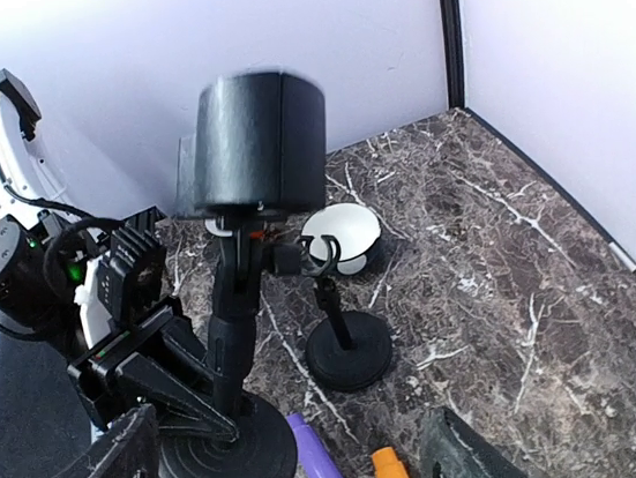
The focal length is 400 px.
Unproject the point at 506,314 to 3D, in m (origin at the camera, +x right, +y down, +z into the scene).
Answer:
(0.250, 0.100, 0.480)

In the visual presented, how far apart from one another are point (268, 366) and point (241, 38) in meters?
0.548

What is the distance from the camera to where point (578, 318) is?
0.446 m

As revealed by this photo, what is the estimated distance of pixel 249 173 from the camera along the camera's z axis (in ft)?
0.397

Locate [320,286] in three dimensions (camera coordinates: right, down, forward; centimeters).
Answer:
(0.2, 4.5, 37.3)

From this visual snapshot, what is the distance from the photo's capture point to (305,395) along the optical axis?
0.471m

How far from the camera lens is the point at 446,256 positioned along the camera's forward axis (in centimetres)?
56.3

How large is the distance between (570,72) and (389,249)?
406 millimetres

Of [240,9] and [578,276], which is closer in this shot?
[578,276]

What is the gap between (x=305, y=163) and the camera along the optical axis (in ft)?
0.429

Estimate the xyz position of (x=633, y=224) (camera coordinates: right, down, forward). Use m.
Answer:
(0.483, -0.019, 0.475)

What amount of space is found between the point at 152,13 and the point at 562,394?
818 mm

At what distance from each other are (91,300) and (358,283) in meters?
0.410

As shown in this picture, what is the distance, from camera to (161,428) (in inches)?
8.92

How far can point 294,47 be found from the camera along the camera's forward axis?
2.233 feet

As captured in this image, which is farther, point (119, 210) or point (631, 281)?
point (119, 210)

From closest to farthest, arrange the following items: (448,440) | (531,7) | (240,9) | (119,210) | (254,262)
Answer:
(448,440) < (254,262) < (531,7) < (240,9) < (119,210)

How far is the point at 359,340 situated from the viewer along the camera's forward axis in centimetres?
48.6

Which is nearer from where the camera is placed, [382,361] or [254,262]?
[254,262]

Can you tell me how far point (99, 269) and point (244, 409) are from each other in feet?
0.401

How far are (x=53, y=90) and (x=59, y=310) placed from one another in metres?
0.539

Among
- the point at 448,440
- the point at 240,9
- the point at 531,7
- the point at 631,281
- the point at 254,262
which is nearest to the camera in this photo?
the point at 448,440

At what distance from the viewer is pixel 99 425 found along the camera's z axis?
222 mm
